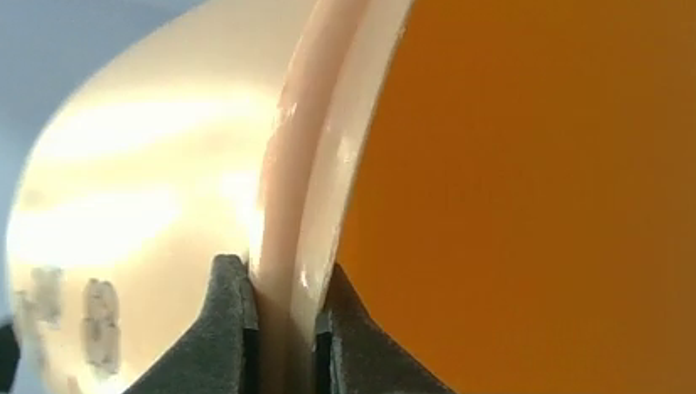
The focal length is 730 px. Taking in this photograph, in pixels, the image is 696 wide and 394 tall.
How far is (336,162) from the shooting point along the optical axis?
10.9 centimetres

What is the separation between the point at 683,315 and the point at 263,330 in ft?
0.509

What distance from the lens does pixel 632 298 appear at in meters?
0.209

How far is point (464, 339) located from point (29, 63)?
946 millimetres

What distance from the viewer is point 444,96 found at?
18.1 centimetres

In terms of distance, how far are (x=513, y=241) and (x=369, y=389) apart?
12.4 cm

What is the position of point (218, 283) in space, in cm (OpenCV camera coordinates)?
(-2.1, 1.4, 11.5)

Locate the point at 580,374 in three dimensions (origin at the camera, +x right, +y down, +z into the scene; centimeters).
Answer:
(6.2, 4.8, 20.1)

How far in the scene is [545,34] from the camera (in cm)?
18.8

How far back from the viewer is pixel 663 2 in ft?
0.636

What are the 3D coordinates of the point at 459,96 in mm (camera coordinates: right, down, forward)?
(27, -25, 184)

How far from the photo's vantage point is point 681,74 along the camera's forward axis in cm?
20.4

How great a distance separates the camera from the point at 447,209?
7.33 inches

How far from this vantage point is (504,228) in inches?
7.73

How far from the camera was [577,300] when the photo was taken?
204mm

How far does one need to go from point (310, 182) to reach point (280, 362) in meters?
0.027

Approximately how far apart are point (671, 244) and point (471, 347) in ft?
0.230

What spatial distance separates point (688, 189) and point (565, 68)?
0.054 m
